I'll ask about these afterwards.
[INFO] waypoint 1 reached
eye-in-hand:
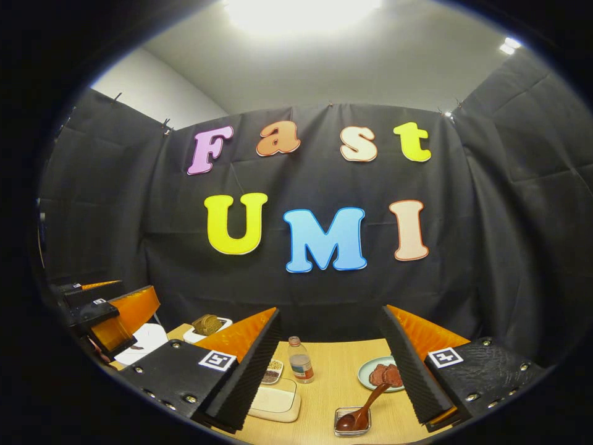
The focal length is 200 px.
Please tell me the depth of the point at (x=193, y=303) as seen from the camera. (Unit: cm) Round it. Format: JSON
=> {"result_cm": 86}
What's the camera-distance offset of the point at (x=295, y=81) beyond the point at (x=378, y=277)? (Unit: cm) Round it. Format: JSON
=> {"result_cm": 107}
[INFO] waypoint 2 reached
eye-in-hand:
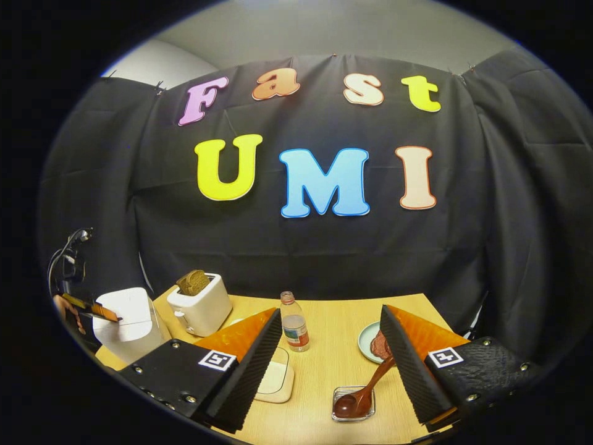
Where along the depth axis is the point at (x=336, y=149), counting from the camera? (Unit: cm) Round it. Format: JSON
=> {"result_cm": 73}
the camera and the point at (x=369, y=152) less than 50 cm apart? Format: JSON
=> {"result": false}
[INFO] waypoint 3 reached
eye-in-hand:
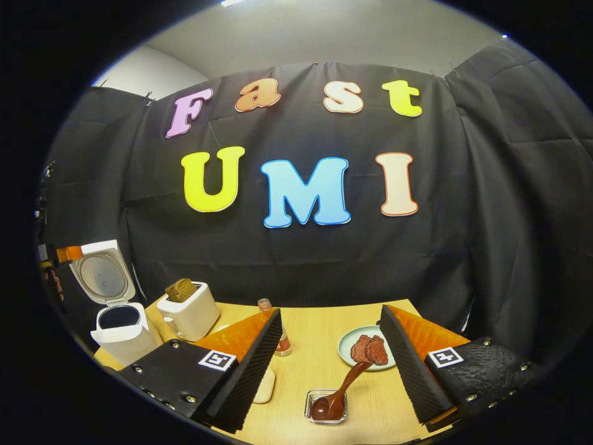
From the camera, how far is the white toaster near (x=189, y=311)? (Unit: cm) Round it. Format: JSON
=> {"result_cm": 49}
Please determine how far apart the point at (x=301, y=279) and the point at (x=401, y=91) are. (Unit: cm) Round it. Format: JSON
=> {"result_cm": 116}
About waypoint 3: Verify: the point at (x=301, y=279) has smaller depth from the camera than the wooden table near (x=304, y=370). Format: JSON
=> {"result": false}
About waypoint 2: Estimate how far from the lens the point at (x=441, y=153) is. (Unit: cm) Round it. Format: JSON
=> {"result_cm": 64}
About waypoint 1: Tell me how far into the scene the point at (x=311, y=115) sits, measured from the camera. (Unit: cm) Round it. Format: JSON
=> {"result_cm": 97}
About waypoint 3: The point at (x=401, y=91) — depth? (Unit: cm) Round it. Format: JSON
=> {"result_cm": 71}
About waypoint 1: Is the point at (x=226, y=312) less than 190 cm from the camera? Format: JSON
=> {"result": true}
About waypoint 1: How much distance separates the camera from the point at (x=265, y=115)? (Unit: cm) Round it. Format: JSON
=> {"result_cm": 100}
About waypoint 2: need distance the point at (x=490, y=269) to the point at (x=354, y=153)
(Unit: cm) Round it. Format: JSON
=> {"result_cm": 83}
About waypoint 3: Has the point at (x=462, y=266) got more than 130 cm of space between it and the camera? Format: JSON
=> {"result": false}
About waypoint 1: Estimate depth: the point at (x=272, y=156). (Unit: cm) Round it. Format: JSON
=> {"result_cm": 94}
